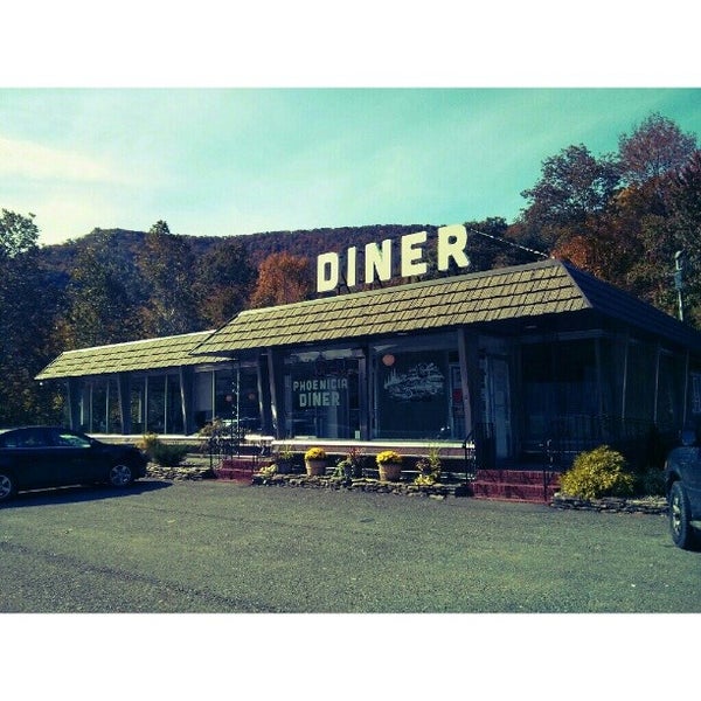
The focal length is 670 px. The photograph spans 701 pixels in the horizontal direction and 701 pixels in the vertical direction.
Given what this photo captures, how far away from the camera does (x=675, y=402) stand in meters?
19.5

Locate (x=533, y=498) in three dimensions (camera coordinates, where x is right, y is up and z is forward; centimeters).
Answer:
(336, -271, 1227)

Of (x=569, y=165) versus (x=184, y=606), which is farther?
(x=569, y=165)

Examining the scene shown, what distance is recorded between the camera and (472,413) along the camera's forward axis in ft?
46.9

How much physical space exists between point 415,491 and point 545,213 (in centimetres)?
4966

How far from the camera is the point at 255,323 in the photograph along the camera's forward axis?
1931cm

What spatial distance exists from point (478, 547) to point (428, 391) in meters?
8.61

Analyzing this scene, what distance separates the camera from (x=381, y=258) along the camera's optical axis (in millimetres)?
20125

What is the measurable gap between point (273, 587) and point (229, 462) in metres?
11.2

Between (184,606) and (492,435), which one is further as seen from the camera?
(492,435)

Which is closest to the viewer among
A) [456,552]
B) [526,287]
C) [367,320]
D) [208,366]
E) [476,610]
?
[476,610]

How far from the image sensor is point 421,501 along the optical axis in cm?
1270

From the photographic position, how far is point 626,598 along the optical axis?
20.3 ft

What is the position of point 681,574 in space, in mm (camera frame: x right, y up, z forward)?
(3467, -2342, 6996)

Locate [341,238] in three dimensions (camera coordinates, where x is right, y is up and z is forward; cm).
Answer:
(-99, 1262, 7562)

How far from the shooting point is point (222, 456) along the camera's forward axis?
1984cm

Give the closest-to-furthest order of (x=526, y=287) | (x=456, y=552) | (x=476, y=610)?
(x=476, y=610), (x=456, y=552), (x=526, y=287)

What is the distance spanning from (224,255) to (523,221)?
109 ft

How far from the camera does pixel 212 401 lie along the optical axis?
23.8 metres

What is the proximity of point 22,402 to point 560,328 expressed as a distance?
37320 millimetres

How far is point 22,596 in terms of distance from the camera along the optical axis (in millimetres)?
6898

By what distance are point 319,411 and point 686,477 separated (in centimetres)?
1137
